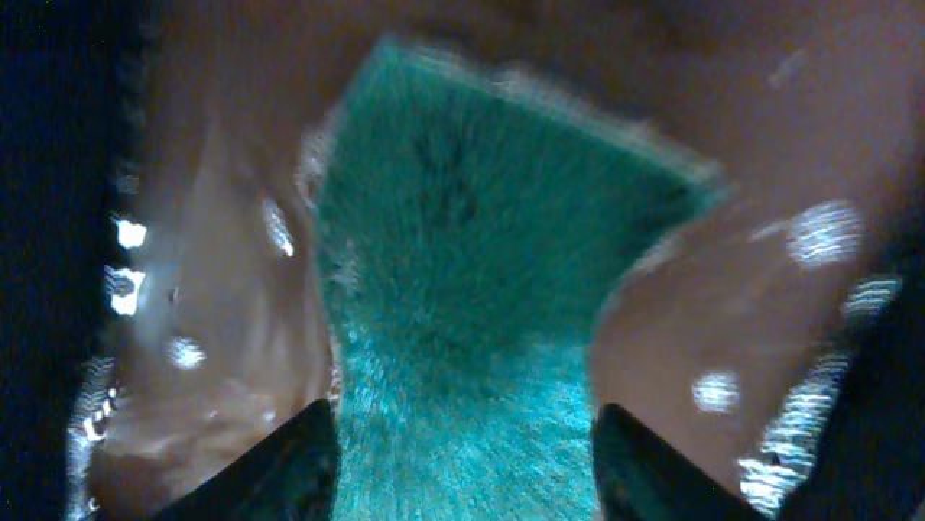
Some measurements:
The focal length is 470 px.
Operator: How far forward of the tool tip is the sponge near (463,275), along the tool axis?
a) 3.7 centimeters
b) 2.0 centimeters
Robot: b
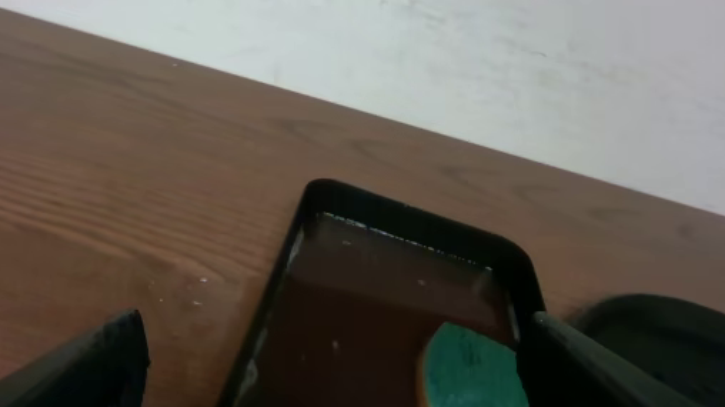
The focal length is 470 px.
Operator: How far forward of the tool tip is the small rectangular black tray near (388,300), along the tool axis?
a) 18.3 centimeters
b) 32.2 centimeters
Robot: a
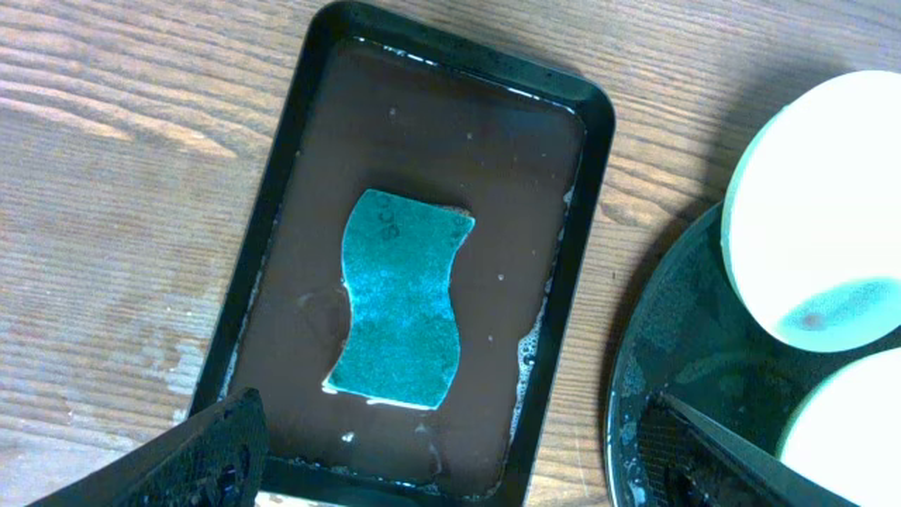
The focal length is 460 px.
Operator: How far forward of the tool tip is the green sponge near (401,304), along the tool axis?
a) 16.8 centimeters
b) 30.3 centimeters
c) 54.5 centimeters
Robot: a
